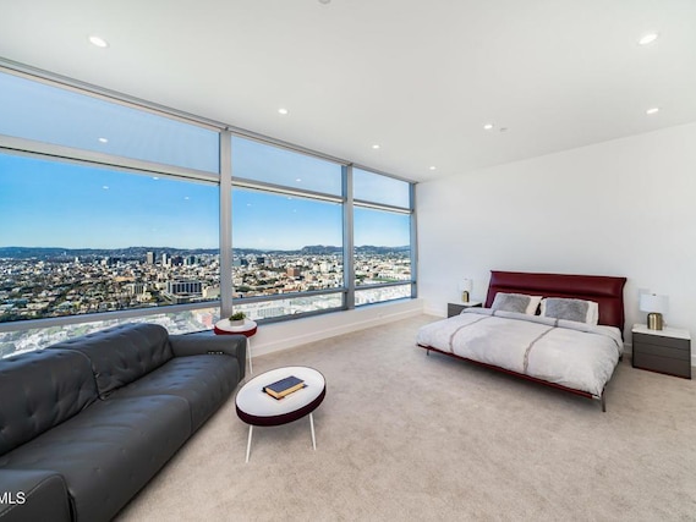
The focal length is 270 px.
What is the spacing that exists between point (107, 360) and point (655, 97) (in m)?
5.82

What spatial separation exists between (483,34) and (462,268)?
4.31 metres

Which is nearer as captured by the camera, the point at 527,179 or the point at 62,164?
the point at 62,164

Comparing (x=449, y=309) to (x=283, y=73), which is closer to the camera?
(x=283, y=73)

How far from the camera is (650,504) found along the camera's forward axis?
144cm

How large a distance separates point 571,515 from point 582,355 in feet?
4.89

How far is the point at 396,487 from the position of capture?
5.49 ft

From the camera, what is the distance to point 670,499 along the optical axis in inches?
57.4

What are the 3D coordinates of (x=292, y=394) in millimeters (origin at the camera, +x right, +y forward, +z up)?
(-420, 2173, -1066)

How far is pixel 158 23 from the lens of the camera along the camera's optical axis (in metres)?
2.11

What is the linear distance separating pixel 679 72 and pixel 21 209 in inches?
251

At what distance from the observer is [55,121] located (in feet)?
9.56

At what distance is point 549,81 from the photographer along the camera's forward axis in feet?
8.22

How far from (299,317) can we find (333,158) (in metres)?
2.87

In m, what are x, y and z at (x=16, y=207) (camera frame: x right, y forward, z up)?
(-3.13, 2.78, 0.51)

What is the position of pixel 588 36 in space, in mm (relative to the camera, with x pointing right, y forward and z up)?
(1893, 1960, 1755)

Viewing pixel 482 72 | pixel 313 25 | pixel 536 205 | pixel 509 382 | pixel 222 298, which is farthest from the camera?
pixel 536 205

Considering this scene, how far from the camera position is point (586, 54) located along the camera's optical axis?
2136 mm

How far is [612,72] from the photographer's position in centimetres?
233

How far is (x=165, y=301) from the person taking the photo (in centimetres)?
354

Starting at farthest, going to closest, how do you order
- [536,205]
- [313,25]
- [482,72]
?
[536,205] → [482,72] → [313,25]

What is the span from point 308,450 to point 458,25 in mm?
3377

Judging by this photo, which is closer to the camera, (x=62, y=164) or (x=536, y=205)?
(x=62, y=164)
